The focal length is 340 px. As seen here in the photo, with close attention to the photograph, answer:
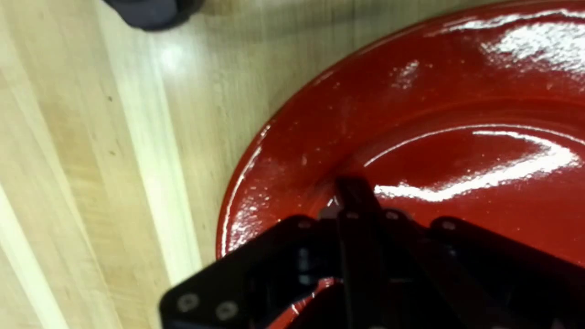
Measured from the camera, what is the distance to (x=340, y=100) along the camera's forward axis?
14.6 centimetres

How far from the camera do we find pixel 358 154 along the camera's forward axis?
156mm

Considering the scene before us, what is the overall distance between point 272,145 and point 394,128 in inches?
2.22

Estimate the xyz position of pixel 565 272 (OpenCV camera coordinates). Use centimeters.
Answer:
(7.8, 3.1, 9.6)

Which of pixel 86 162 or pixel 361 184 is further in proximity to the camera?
pixel 86 162

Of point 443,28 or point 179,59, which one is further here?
point 179,59

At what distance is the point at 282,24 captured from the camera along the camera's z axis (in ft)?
0.48

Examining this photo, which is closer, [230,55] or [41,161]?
[230,55]

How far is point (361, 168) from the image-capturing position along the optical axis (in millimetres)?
159

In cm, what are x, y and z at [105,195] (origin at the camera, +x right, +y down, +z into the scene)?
(-11.5, 1.9, 20.7)

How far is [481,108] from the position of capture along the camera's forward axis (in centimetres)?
14.0

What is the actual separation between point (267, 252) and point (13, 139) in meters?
0.19

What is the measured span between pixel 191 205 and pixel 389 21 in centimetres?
14.3

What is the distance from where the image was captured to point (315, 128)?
0.15m

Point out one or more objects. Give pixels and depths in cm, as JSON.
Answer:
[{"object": "plate", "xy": [315, 137], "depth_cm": 15.5}]

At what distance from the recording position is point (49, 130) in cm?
19.3

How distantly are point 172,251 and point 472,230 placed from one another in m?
0.17

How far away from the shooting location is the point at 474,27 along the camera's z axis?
125mm
